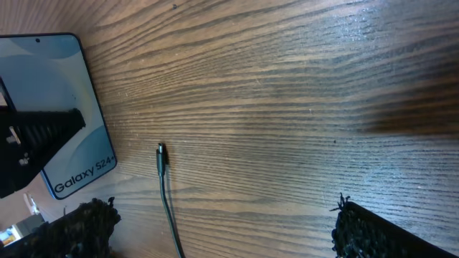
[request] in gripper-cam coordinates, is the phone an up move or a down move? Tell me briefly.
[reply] Nudge it up.
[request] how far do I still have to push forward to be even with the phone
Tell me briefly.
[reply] 14.4 centimetres or so.
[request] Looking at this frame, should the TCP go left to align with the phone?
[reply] yes
